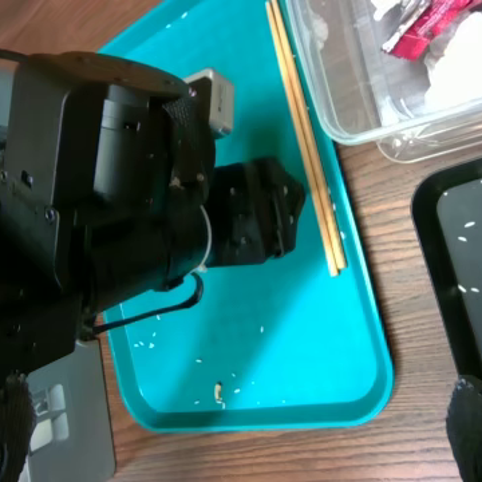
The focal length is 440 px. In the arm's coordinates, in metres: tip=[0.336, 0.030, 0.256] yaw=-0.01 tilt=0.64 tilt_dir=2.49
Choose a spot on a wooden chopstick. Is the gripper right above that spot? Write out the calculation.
Wooden chopstick: at (332, 247)
Where the gripper would land: (424, 268)
Error right in the picture ≈ -0.069 m
Error up in the picture ≈ 0.013 m
Picture right, in the arm's axes = (cos(yaw), sin(yaw)) = (cos(-0.01), sin(-0.01)) = (1.000, -0.010)
Picture up, in the arm's axes = (-sin(yaw), cos(yaw)) = (0.010, 1.000)
Move = error right × picture right + error up × picture up = -0.069 × (1.000, -0.010) + 0.013 × (0.010, 1.000) = (-0.069, 0.014) m
Target = tip + move = (0.336, 0.030) + (-0.069, 0.014) = (0.267, 0.044) m
Distance to move = √((-0.069)² + 0.014²) = 0.070 m
Lined up (within 0.02 m)? 0.070 ≥ 0.02, so no
